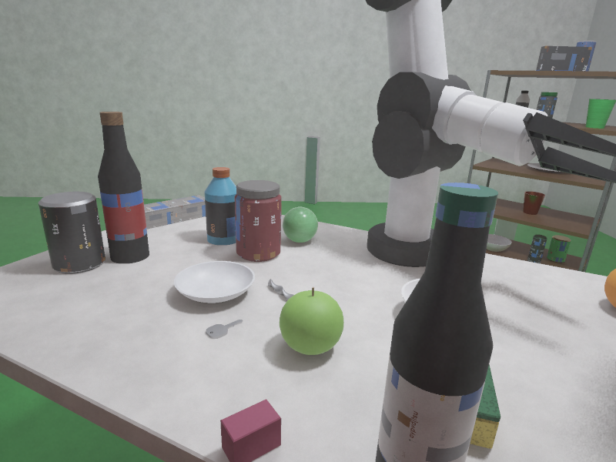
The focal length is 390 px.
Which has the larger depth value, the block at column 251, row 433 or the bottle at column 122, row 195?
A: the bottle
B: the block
A: the bottle

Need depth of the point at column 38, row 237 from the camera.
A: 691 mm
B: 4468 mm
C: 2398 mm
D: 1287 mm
C: 2398 mm

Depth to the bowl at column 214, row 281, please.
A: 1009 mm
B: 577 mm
B: 577 mm

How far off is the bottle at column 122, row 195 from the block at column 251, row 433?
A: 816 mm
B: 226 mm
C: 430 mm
C: 430 mm

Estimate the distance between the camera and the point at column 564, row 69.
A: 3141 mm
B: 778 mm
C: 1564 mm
C: 1564 mm

